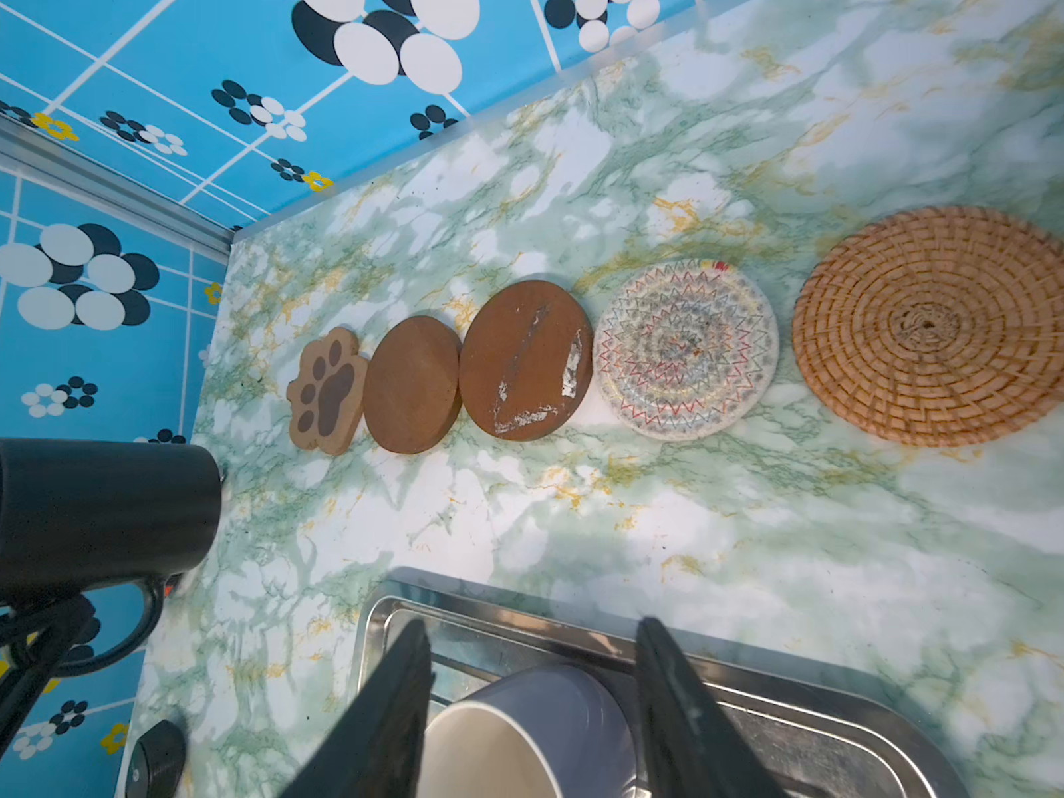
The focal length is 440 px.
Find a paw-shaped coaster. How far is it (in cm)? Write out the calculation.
Position in the image: (324, 394)
Edges: (319, 447), (332, 330)
Size in pixels = √((332 - 319)² + (447 - 330)²) = 118 px
Actual size ≈ 11.0 cm
Distance = focal length · actual size / size in pixels = 440 · 11.0 / 118 = 41.0 cm
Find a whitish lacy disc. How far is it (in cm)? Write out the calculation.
Position in the image: (687, 330)
Edges: (641, 274), (731, 424)
Size in pixels = √((731 - 641)² + (424 - 274)²) = 175 px
Actual size ≈ 10.3 cm
Distance = focal length · actual size / size in pixels = 440 · 10.3 / 175 = 25.9 cm
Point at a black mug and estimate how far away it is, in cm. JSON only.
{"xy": [76, 517], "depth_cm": 23.0}
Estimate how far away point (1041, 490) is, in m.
0.179
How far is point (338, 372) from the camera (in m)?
0.430
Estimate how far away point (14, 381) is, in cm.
50.9
